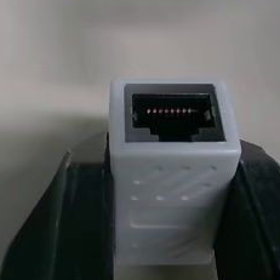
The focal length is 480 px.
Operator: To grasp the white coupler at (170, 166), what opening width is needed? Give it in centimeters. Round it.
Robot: 2 cm
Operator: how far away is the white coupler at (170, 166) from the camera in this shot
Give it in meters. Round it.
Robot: 0.08 m
